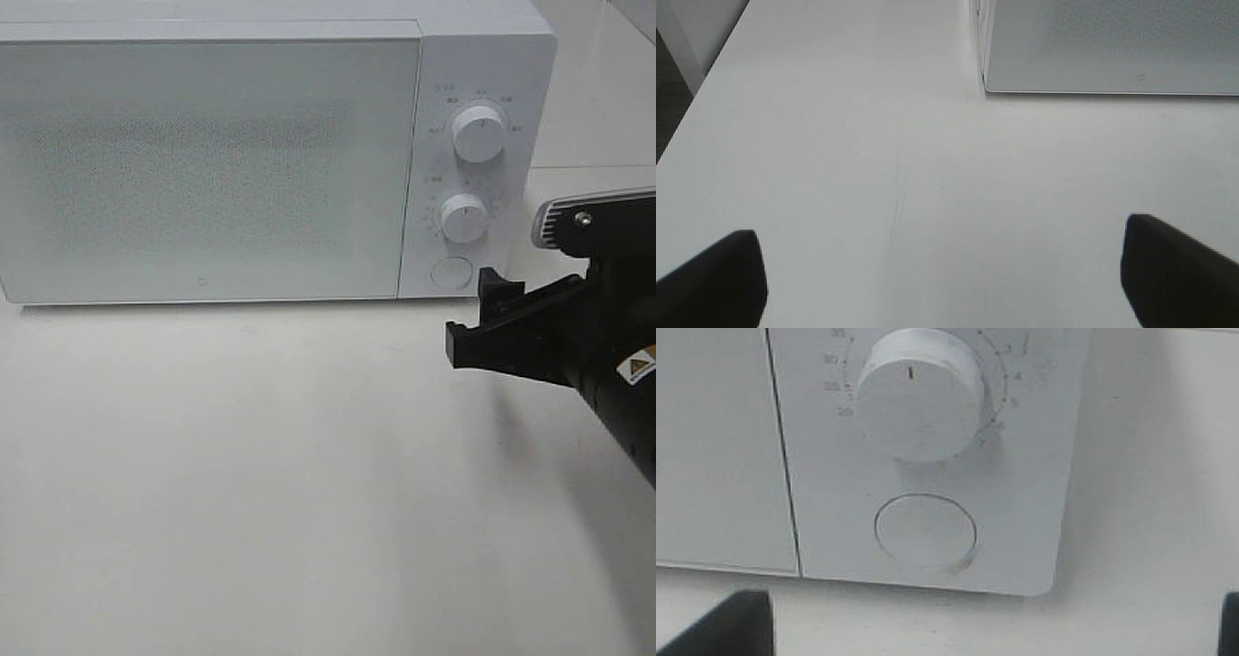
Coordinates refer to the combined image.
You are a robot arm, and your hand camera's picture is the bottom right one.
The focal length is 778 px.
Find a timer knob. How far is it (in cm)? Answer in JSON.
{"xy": [917, 394], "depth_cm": 21.7}
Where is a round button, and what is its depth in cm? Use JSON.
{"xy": [927, 531], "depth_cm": 27.3}
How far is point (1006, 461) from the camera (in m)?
0.252
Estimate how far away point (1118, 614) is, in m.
0.311
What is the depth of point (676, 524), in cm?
27.9
